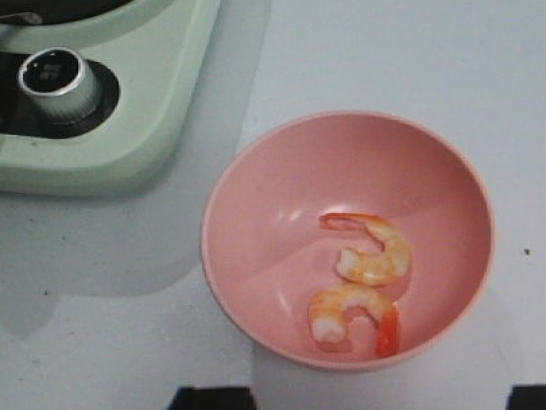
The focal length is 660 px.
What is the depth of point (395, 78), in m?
0.42
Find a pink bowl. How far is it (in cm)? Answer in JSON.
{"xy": [372, 163], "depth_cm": 35.1}
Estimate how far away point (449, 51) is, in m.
0.43
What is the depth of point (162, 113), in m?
0.33
